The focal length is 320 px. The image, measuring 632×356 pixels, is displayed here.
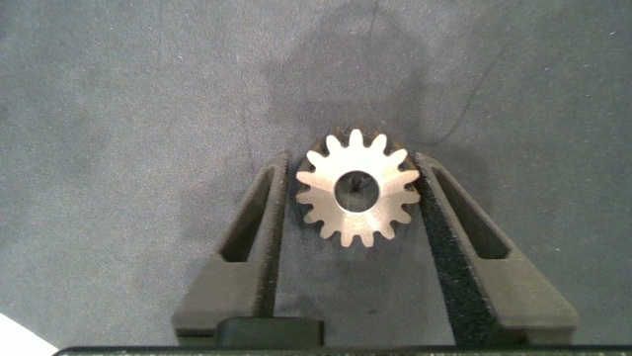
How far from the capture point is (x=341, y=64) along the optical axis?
11.9cm

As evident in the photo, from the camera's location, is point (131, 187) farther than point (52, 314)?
No

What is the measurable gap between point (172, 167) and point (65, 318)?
112mm

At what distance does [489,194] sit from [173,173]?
13.2cm

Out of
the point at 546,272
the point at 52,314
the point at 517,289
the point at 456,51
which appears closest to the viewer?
the point at 517,289

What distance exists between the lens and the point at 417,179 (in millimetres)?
110

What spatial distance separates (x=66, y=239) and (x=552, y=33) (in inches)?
8.77

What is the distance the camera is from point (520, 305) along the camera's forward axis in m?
0.06

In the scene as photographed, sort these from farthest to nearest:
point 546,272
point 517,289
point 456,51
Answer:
point 546,272 > point 456,51 > point 517,289

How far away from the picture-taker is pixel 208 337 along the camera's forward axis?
0.06 m

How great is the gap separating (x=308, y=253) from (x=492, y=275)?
0.283 ft

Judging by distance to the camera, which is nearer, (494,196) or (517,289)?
(517,289)

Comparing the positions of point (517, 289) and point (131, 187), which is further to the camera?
point (131, 187)

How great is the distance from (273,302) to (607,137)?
0.13 meters

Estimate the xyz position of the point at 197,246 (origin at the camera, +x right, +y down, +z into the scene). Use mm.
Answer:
(-57, 32, 149)

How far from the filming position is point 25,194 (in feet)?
0.49

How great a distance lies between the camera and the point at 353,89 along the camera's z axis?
4.76 inches

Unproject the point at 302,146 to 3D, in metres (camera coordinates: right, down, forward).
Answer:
(-0.007, -0.013, 0.129)

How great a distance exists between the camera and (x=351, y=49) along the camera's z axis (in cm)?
11.7

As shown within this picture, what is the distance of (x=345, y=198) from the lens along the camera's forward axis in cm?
12.2

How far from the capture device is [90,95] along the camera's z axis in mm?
132

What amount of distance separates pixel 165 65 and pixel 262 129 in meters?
0.04

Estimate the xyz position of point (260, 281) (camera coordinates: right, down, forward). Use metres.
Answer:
(-0.013, 0.022, 0.069)
